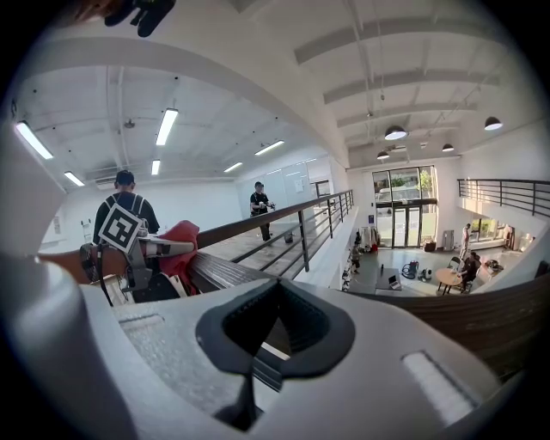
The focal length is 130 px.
From the viewpoint of this photo, the cloth at <176, 237> is 0.25 metres away.
The point at <173, 230> appears at a camera distance of 0.25 metres.
As for the point at <380, 270> and the point at <270, 143>, the farther away is the point at <270, 143>.
The range from the camera to the point at <302, 136> is 4.39 metres.
The picture puts the point at <269, 106> at a depth of 1.13 metres.
The z-distance from the camera to the point at <345, 158> is 4.67 metres.
Measured from the camera, the point at <284, 156> is 4.98 metres away.
